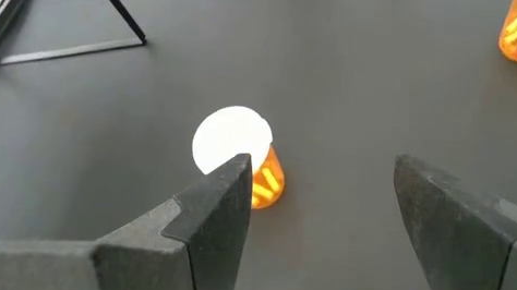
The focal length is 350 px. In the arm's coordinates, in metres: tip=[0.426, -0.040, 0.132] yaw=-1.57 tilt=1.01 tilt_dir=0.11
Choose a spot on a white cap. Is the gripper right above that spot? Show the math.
White cap: at (230, 135)
Going straight down, the gripper lands at: (345, 275)
Offset right in the picture ≈ -0.056 m
Offset up in the picture ≈ 0.063 m
Picture right, in the arm's axes = (cos(yaw), sin(yaw)) = (cos(-1.57), sin(-1.57)) = (0.001, -1.000)
Picture up, in the arm's axes = (-sin(yaw), cos(yaw)) = (1.000, 0.001)
Move = offset right * picture right + offset up * picture up = -0.056 * (0.001, -1.000) + 0.063 * (1.000, 0.001) = (0.063, 0.056) m
Target = tip + move = (0.426, -0.040) + (0.063, 0.056) = (0.489, 0.016) m
Length of the move = sqrt(0.063^2 + 0.056^2) = 0.084 m
Lined up (within 0.02 m)? 0.084 >= 0.02, so no
